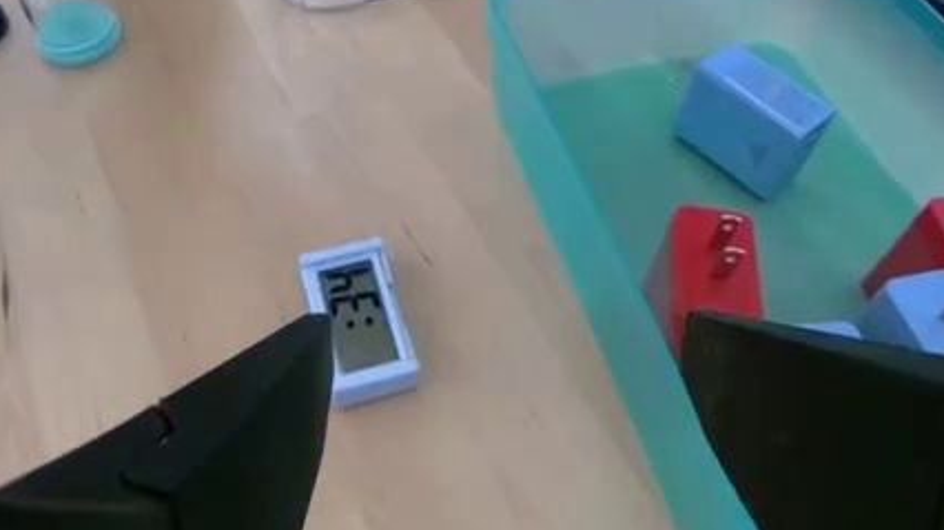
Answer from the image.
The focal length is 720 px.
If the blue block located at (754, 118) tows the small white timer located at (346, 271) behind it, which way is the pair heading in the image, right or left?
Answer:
right
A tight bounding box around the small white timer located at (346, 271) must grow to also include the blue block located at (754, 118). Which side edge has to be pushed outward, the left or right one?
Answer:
right
